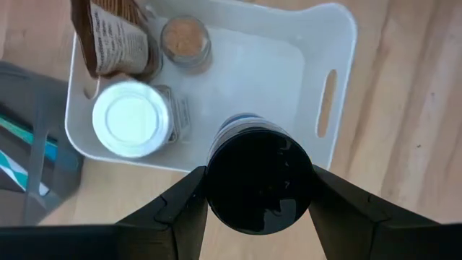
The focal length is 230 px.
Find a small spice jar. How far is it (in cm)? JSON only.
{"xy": [185, 40], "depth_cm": 17.9}
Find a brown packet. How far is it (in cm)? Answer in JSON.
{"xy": [108, 36], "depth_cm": 14.3}
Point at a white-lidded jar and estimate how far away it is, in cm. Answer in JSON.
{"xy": [131, 119], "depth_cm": 13.4}
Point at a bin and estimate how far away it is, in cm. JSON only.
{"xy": [289, 65], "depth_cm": 24.6}
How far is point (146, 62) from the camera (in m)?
0.20
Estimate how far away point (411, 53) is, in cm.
25.2
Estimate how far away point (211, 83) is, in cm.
24.2
